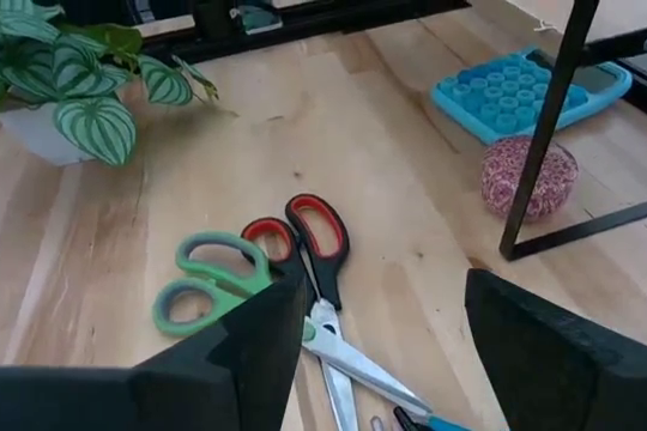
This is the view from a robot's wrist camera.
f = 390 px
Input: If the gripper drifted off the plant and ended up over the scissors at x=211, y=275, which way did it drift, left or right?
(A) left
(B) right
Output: B
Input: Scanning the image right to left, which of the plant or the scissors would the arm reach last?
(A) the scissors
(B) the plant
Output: B
